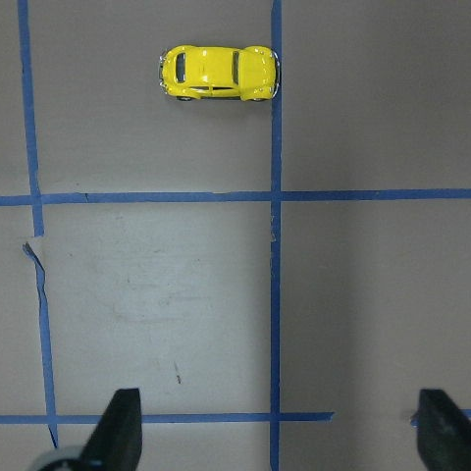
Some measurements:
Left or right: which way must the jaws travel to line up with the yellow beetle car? left
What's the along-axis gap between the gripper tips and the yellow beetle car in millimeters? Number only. 272
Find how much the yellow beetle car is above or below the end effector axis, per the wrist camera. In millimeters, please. 176 up
